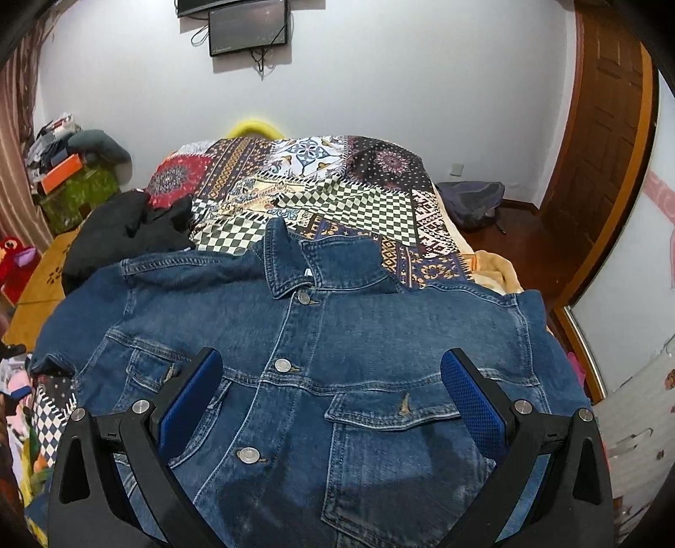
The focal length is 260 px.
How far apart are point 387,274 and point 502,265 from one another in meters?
0.210

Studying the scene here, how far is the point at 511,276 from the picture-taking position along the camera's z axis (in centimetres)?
34.1

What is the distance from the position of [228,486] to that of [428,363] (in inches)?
7.81

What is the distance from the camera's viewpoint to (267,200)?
42.8 centimetres

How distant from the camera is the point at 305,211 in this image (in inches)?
16.66

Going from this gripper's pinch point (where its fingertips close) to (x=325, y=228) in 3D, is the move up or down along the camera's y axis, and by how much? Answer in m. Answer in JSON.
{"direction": "up", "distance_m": 0.118}

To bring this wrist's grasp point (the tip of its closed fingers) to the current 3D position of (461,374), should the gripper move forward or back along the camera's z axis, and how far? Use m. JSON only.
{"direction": "back", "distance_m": 0.040}

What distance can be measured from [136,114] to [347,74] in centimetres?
122.6

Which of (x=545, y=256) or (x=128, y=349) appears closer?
(x=128, y=349)

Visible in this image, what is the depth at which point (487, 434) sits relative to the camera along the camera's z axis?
63 millimetres

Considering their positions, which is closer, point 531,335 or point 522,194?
point 531,335

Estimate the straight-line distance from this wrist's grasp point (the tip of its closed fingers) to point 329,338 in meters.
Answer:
0.153

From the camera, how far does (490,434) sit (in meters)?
0.062

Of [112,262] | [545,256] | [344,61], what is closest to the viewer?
[112,262]

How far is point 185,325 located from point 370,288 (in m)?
0.235

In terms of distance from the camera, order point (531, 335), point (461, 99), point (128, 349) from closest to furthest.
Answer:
point (531, 335), point (128, 349), point (461, 99)

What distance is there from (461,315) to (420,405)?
0.418 ft

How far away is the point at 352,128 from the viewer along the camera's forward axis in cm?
124.9

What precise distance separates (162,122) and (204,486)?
1651 millimetres

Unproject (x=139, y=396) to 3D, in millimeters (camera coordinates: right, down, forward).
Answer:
(-199, 123, 199)

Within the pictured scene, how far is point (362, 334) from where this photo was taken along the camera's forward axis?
27.8 cm

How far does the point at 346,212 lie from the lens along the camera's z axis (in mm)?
492

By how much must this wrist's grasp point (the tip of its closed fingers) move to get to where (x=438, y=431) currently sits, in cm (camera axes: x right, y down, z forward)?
(7.7, 7.3, 2.3)

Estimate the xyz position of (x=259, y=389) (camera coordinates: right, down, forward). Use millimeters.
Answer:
(-66, 104, 224)

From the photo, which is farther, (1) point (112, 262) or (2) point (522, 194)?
(2) point (522, 194)

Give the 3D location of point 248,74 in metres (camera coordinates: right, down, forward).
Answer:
(-0.410, -1.042, 0.971)

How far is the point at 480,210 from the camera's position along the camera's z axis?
4.101ft
